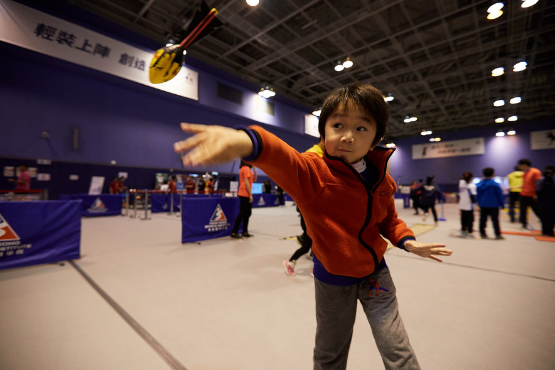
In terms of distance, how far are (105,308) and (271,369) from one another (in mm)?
1613

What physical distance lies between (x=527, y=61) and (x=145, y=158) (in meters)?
17.3

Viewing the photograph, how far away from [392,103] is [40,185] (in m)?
18.3

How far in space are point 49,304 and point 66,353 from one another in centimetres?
89

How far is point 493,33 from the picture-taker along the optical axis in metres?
8.73

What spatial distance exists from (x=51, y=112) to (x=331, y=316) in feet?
38.2

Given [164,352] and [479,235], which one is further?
[479,235]

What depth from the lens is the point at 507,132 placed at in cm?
1750

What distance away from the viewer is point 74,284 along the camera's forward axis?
8.09 ft

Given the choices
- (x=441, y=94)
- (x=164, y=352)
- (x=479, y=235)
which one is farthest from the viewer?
(x=441, y=94)

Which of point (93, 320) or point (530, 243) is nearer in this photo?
point (93, 320)

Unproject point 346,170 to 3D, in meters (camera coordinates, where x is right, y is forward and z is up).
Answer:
(0.26, 0.86, 0.05)

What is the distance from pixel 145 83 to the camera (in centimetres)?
893

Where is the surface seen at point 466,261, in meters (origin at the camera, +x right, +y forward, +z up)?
(2.80, 3.43, -1.13)

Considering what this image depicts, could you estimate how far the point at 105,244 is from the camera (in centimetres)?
422

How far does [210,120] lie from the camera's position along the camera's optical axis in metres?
12.5

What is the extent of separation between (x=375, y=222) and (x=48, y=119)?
38.2 ft

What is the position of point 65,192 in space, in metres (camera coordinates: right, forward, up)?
(-8.78, 9.59, -0.31)

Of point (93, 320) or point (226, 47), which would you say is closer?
point (93, 320)

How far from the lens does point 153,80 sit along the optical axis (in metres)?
2.15

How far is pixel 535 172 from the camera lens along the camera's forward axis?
5.84 m

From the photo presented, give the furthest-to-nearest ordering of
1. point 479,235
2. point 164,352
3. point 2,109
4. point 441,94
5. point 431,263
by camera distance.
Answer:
point 441,94 > point 2,109 > point 479,235 > point 431,263 > point 164,352

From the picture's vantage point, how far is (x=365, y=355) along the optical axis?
149 centimetres
